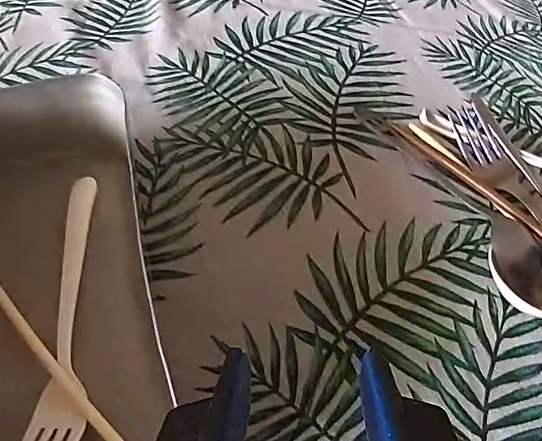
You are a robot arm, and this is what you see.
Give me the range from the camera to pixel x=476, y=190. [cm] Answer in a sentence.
Pixel x=476, y=190 lies at roughly 27.8 cm from the camera.
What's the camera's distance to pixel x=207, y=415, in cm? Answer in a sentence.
Pixel x=207, y=415 is at a depth of 9.6 cm.
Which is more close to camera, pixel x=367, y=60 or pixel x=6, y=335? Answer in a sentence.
Of pixel x=367, y=60 and pixel x=6, y=335, the shallower in depth is pixel x=6, y=335.
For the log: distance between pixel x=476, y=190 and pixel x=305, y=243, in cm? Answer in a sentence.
Pixel x=476, y=190 and pixel x=305, y=243 are 11.0 cm apart.
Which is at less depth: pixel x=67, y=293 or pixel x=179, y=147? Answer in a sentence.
Comparing how far pixel x=67, y=293 and pixel x=179, y=147 are from the camera, the nearer is pixel x=67, y=293.
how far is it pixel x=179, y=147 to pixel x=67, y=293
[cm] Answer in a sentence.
Measured point to point, pixel x=179, y=147 and pixel x=67, y=293 are 10.7 cm apart.
